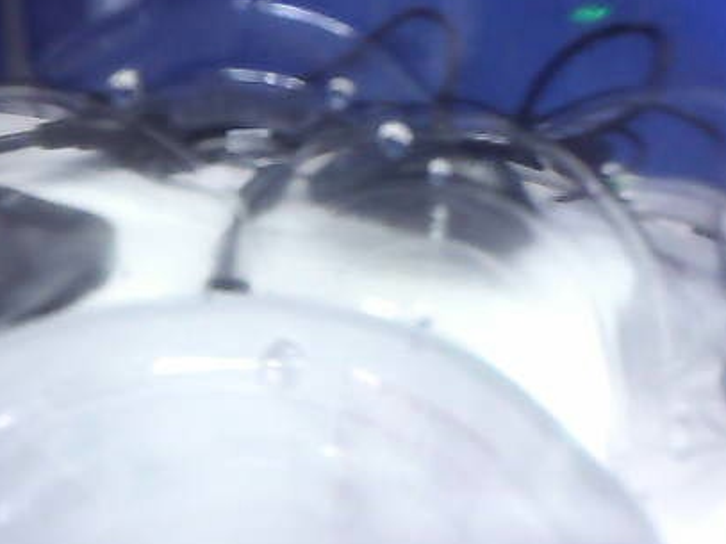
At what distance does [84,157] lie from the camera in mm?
384

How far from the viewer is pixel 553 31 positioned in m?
0.539

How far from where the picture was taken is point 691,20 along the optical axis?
525 millimetres

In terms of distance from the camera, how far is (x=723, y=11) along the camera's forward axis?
0.521 meters

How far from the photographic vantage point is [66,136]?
1.284 ft

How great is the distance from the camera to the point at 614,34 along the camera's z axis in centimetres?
53.5

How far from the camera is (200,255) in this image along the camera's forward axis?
338 millimetres
